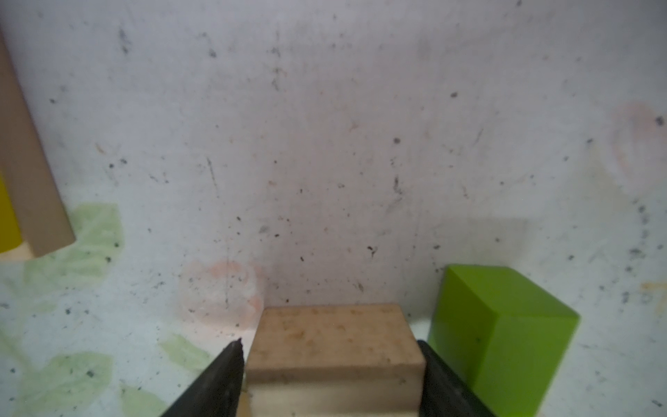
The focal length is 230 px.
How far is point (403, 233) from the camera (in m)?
0.094
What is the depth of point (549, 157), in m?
0.086
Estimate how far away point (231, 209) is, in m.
0.090
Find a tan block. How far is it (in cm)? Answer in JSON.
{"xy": [337, 361], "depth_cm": 7.8}
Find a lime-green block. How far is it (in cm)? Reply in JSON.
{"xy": [503, 327], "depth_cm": 7.5}
